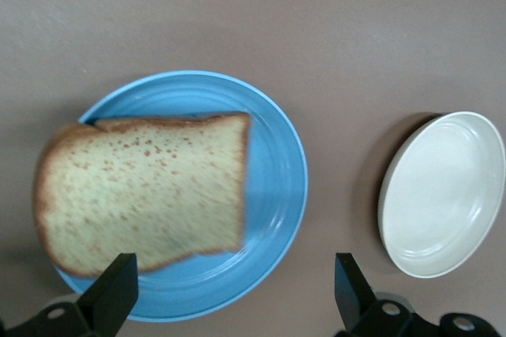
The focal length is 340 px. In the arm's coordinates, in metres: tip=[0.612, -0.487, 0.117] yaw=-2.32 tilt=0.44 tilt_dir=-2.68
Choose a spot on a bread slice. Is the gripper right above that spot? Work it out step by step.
Bread slice: pixel (150, 187)
Where the gripper would land: (198, 199)
Offset right in the picture ≈ -0.031 m
Offset up in the picture ≈ 0.013 m
Picture right, in the arm's axes = (cos(yaw), sin(yaw)) = (cos(-2.32), sin(-2.32)) = (-0.681, -0.732)
Picture up, in the arm's axes = (-sin(yaw), cos(yaw)) = (0.732, -0.681)
Move = offset right × picture right + offset up × picture up = -0.031 × (-0.681, -0.732) + 0.013 × (0.732, -0.681) = (0.031, 0.014) m
Goal = tip + move = (0.612, -0.487) + (0.031, 0.014) = (0.643, -0.473) m
Distance to move = √(0.031² + 0.014²) = 0.034 m
Lined up (within 0.02 m)? 0.034 ≥ 0.02, so no
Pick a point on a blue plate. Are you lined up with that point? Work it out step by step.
Blue plate: pixel (195, 287)
Where the gripper would land: (198, 199)
Offset right in the picture ≈ -0.001 m
Offset up in the picture ≈ -0.093 m
Picture right, in the arm's axes = (cos(yaw), sin(yaw)) = (cos(-2.32), sin(-2.32)) = (-0.681, -0.732)
Picture up, in the arm's axes = (-sin(yaw), cos(yaw)) = (0.732, -0.681)
Move = offset right × picture right + offset up × picture up = -0.001 × (-0.681, -0.732) + (-0.093) × (0.732, -0.681) = (-0.067, 0.064) m
Goal = tip + move = (0.612, -0.487) + (-0.067, 0.064) = (0.545, -0.423) m
Distance to move = √((-0.067)² + 0.064²) = 0.093 m
Lined up (within 0.02 m)? 0.093 ≥ 0.02, so no
